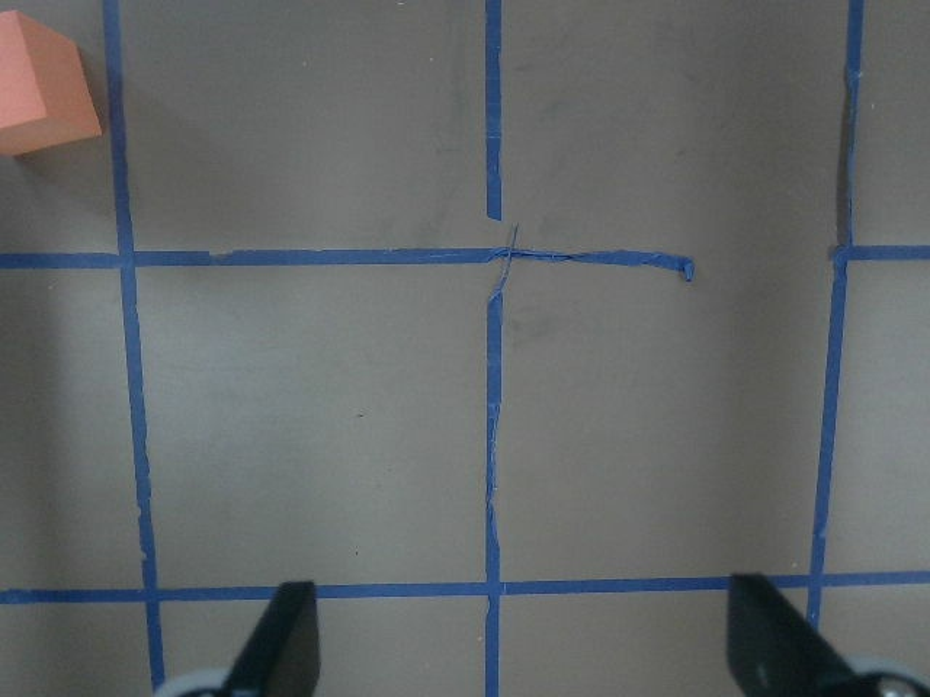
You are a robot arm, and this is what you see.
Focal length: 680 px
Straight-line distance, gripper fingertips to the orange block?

0.386 m

